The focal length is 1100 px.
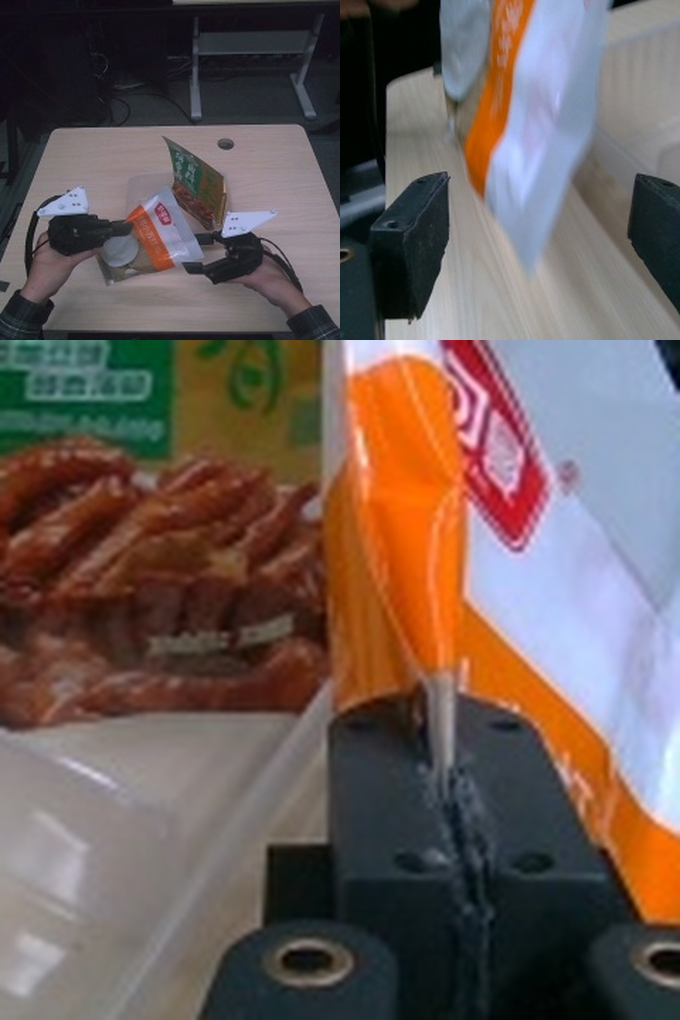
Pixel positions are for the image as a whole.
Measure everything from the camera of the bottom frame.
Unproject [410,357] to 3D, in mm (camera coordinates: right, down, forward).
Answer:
(7, -32, 111)

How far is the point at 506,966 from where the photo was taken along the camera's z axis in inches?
3.17

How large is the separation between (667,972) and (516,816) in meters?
0.020

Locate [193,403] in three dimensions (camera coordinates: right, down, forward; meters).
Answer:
(-0.035, -0.066, 0.262)

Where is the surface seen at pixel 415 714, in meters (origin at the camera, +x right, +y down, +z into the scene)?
(0.008, 0.004, 0.110)

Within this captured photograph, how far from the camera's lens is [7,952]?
274 millimetres

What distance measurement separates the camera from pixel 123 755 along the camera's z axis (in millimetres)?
328

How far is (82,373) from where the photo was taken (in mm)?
250

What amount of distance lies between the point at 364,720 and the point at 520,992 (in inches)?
1.58

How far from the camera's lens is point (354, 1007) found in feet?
0.219

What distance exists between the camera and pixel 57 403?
0.253m

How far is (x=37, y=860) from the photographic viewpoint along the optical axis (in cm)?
27.7

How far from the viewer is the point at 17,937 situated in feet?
0.911

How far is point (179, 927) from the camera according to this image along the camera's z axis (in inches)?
9.47

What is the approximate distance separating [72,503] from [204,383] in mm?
44
